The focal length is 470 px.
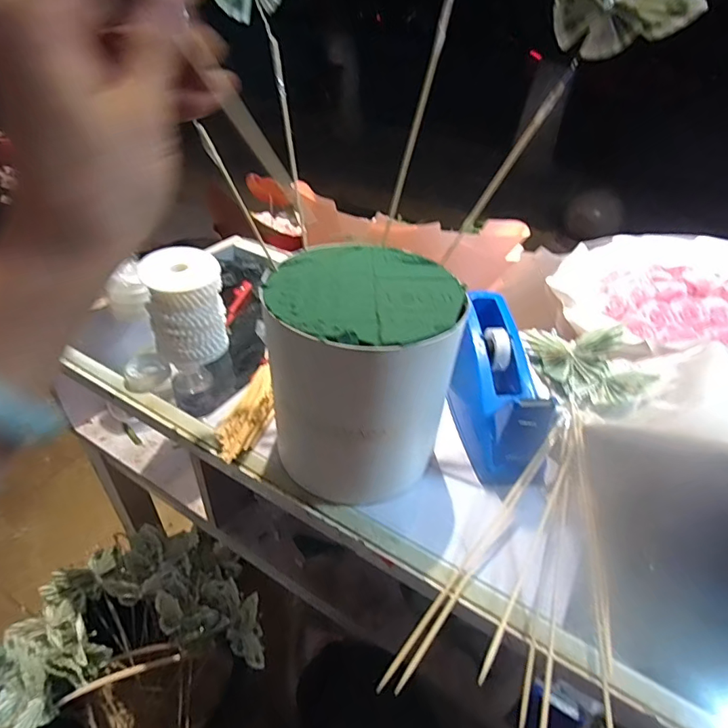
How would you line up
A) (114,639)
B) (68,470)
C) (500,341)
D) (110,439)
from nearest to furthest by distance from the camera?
(500,341) < (110,439) < (114,639) < (68,470)

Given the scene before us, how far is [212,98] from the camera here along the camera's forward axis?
0.694 ft

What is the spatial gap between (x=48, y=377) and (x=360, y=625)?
463 millimetres

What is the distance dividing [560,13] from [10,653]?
0.97 meters

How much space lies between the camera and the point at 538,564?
1.360ft

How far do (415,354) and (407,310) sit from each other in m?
0.04

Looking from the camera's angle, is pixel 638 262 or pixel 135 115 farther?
pixel 638 262

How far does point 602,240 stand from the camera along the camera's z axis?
1002mm

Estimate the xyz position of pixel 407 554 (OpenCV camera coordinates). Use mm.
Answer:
(39, 169, 418)

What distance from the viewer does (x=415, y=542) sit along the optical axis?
42.6 centimetres

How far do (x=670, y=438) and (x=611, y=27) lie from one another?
0.33 meters

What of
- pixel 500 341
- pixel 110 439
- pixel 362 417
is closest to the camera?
pixel 362 417

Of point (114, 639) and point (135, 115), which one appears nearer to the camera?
point (135, 115)

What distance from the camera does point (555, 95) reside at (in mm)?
355

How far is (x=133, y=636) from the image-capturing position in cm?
80.0

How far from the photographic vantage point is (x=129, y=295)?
631mm

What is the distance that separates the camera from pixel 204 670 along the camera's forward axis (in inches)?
29.91

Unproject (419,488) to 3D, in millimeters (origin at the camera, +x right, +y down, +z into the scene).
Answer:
(56, 126, 475)

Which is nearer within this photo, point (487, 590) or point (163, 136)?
point (163, 136)

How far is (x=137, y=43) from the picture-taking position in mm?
175

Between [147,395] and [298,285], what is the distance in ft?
0.92

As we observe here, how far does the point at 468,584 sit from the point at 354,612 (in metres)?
0.20

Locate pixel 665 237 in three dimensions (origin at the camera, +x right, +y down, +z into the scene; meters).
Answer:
(0.657, -0.275, 1.026)
